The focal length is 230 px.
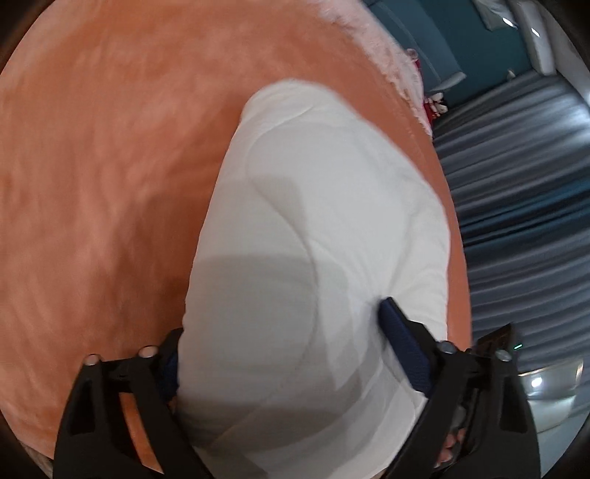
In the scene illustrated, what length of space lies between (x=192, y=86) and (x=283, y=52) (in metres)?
0.245

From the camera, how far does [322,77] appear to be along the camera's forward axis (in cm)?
37.3

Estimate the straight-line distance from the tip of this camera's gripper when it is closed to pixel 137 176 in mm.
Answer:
134

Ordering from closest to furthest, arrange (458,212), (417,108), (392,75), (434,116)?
(392,75)
(417,108)
(458,212)
(434,116)

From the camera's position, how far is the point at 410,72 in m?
1.023

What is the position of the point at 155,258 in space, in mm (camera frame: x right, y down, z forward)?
(-88, 12, 124)

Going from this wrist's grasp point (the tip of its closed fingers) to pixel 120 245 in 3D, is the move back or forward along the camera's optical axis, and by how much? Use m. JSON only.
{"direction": "back", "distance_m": 0.021}

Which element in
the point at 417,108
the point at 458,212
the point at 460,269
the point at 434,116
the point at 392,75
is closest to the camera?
the point at 460,269

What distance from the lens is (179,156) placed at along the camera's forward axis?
15.1cm

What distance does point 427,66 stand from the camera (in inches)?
46.15

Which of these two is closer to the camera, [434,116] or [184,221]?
[184,221]

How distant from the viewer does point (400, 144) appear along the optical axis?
1.882ft

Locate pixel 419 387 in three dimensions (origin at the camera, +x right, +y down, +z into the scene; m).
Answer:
(0.048, 0.058, 0.065)

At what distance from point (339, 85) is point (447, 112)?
84.88 inches

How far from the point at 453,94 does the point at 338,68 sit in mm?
2056

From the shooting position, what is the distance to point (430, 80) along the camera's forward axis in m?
1.285

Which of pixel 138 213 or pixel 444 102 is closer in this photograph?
pixel 138 213

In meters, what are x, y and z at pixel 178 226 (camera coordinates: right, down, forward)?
(-0.079, -0.009, 0.139)

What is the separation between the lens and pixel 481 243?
121.7 centimetres

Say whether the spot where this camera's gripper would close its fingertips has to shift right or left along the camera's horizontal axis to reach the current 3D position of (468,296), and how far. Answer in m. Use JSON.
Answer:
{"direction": "right", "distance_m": 0.855}

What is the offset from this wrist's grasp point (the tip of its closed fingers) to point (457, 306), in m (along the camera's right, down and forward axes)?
(0.566, 0.199, 0.489)

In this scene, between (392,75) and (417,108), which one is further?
(417,108)

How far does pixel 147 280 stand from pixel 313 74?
435 millimetres

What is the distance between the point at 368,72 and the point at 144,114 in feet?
3.002

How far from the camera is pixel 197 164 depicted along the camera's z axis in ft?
0.524

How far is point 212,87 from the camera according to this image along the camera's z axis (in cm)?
19.0

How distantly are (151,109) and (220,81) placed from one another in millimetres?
96
